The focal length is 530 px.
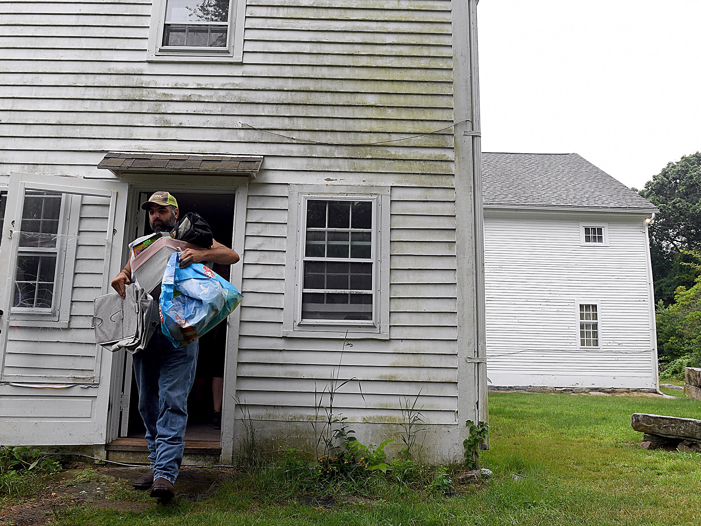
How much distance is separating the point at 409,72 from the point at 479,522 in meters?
3.87

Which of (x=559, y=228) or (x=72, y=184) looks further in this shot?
(x=559, y=228)

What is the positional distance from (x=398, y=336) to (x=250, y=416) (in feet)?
4.75

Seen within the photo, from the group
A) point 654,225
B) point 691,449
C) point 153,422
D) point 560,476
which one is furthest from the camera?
point 654,225

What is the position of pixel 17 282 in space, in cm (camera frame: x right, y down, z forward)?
(-281, 17, 447)

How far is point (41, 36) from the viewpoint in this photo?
16.7ft

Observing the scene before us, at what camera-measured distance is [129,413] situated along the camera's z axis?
483 centimetres

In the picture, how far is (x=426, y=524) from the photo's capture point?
10.5ft

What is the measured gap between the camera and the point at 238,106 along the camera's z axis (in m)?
4.96

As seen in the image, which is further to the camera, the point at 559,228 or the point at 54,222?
the point at 559,228

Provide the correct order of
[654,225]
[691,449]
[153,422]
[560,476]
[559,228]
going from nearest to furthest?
[153,422] → [560,476] → [691,449] → [559,228] → [654,225]

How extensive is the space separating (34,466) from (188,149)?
9.55ft

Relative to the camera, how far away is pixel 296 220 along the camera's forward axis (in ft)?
15.7

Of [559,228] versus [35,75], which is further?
[559,228]

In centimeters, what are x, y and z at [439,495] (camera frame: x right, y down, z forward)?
(65, 170, 386)

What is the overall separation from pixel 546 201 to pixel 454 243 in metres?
11.7

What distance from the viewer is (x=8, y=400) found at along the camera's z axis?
440 cm

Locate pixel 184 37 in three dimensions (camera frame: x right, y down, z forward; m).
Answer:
(-1.62, -2.19, 5.15)

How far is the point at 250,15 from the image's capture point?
16.8ft

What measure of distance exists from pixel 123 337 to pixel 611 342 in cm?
1450

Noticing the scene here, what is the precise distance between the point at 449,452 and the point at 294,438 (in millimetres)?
1333

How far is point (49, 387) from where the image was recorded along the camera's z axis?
4.45m

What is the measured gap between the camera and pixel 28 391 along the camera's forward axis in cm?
444
